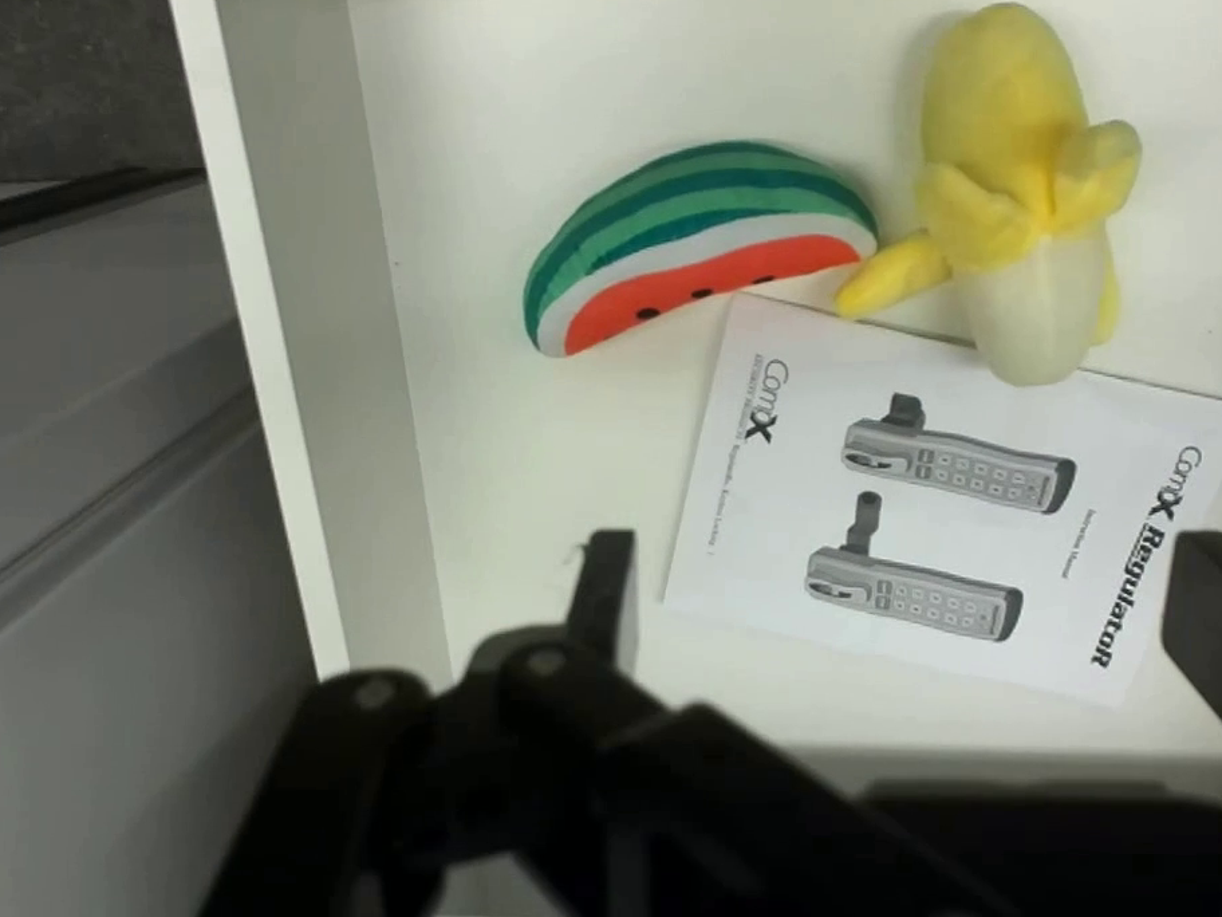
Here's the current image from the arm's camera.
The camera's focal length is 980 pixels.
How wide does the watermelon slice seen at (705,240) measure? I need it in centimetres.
~5.3 cm
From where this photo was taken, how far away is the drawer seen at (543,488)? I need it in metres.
~0.432 m
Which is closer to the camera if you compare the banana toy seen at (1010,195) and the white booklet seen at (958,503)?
The banana toy
